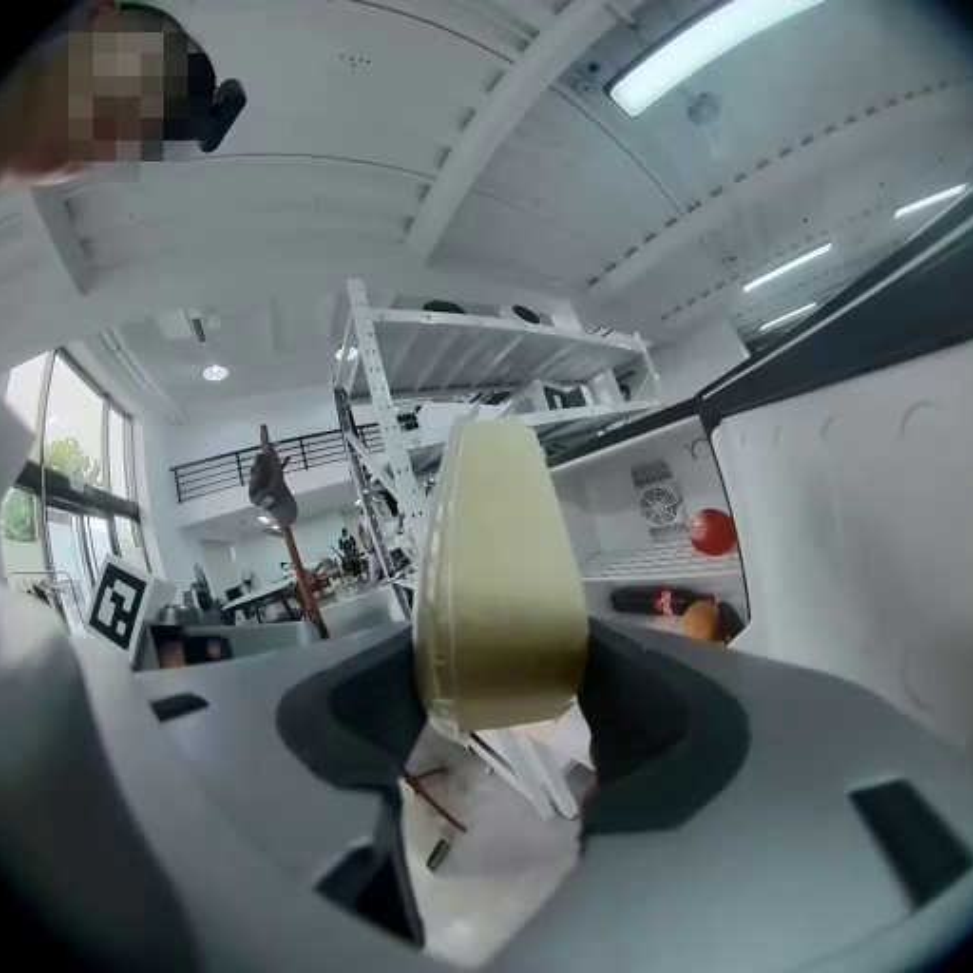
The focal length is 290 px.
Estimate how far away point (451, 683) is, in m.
0.066
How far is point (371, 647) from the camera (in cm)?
6.1
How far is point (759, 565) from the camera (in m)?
0.231
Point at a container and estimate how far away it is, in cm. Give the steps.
Position in the image: (498, 569)
Edges: (417, 574), (578, 574)
Apparent size = 578 - 417 = 161 px
Real size ~ 4.9 cm
Depth = focal length * real size / apparent size = 290 * 4.9 / 161 = 8.8 cm
